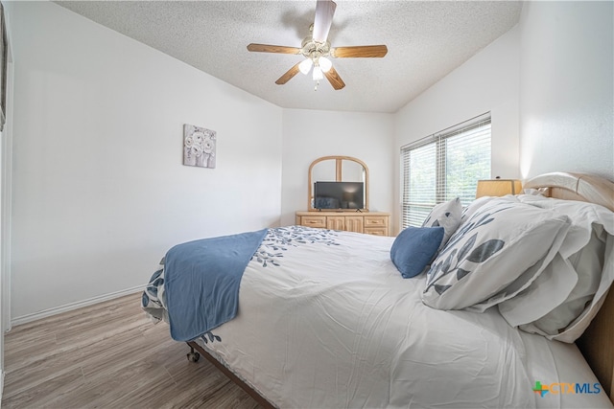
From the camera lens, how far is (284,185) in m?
4.10

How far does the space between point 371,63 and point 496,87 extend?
1302 mm

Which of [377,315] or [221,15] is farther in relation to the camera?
[221,15]

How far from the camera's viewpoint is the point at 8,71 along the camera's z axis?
1638mm

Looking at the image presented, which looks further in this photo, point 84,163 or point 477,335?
point 84,163

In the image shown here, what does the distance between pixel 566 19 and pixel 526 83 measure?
72cm

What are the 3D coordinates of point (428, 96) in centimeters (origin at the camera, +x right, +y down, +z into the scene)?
(175, -157, 325)

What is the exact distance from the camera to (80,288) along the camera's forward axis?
2055mm

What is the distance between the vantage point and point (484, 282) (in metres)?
0.70

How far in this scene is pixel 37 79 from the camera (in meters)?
1.84

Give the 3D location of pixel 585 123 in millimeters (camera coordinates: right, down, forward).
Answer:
(1285, -376, 1037)

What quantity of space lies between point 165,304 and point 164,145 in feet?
6.42

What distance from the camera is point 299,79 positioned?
305 centimetres

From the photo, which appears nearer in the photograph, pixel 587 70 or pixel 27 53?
pixel 587 70

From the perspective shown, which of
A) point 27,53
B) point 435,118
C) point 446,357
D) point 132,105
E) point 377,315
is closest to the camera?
point 446,357

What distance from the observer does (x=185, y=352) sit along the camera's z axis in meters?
1.51

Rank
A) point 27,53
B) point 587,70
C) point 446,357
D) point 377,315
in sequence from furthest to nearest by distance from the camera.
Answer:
point 27,53 > point 587,70 > point 377,315 > point 446,357

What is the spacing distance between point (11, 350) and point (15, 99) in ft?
6.01

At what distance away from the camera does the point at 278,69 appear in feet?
9.31

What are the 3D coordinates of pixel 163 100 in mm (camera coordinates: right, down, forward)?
(-1648, -1202, 2584)

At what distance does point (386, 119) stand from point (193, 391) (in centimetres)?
443

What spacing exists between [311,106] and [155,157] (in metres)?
2.58

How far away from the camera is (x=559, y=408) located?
49cm
